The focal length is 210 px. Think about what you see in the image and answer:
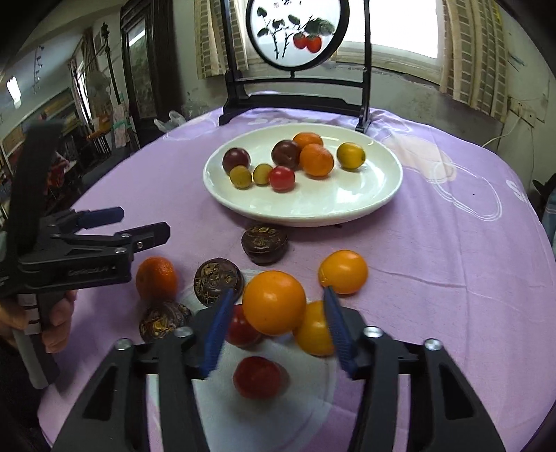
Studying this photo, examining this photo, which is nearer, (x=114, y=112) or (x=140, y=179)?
(x=140, y=179)

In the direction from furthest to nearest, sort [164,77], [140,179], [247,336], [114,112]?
[114,112]
[164,77]
[140,179]
[247,336]

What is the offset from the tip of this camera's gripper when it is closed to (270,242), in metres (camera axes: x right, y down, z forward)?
(-0.008, -0.032, 0.050)

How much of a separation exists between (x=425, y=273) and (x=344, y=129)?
266 mm

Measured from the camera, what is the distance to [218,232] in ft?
0.72

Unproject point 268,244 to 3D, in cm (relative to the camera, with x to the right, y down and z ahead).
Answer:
(-0.8, 0.7, 17.8)

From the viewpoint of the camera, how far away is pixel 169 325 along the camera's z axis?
0.436 feet

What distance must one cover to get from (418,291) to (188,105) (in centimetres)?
173.2

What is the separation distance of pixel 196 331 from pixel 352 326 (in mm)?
63

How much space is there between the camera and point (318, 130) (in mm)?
337

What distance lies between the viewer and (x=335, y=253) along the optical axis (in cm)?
16.1

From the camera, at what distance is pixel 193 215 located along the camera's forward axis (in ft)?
0.80

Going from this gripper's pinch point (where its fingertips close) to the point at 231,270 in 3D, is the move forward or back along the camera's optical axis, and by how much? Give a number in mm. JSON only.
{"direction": "forward", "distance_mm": 40}

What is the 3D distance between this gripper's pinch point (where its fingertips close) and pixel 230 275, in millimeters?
54

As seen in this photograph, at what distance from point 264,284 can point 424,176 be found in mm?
299

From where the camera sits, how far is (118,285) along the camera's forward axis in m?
0.18

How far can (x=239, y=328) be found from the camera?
0.13 meters

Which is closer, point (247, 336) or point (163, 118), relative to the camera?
point (247, 336)

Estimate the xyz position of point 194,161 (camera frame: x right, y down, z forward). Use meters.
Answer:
(-0.147, -0.132, 0.338)

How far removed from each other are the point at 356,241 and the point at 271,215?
3.46 inches

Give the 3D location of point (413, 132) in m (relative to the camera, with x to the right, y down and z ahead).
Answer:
(0.297, -0.230, 0.363)

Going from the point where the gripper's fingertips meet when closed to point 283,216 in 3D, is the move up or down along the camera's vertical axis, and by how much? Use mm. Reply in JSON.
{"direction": "up", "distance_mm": 54}

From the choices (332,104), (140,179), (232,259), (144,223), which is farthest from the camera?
(332,104)

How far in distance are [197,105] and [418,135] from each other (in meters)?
1.48

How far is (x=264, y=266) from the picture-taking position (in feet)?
0.62

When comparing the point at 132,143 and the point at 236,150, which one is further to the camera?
the point at 132,143

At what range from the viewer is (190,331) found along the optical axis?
0.07 m
